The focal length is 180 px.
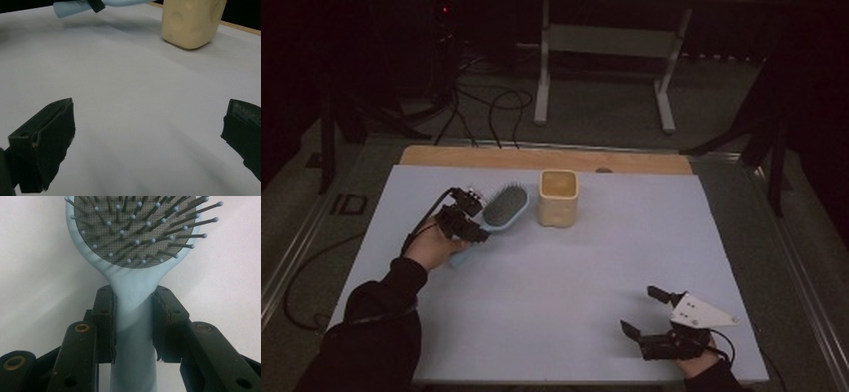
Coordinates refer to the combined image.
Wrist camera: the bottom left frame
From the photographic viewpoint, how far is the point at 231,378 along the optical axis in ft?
0.16

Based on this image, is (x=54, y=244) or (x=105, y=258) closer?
(x=105, y=258)

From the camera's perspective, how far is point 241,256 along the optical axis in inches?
6.46

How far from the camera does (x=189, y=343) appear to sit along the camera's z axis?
0.07 metres

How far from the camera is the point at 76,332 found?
63mm

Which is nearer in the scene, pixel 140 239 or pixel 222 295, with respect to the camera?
pixel 140 239

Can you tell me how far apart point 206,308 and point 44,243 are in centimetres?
15.0

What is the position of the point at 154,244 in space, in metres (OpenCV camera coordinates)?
(0.011, -0.022, 0.080)

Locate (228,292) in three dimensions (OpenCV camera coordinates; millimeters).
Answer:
(84, -1, 158)

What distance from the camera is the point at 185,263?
158 millimetres

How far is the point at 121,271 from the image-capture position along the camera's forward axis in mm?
81

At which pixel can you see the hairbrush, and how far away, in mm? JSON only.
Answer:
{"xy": [134, 306], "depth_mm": 82}

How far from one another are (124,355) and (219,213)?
157mm

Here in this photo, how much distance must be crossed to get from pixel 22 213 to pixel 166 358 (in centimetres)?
16.7

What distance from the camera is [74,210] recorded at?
7.6 cm

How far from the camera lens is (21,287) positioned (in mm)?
141

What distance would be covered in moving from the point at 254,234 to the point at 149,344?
6.01 inches

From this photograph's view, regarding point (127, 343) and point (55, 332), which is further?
point (55, 332)
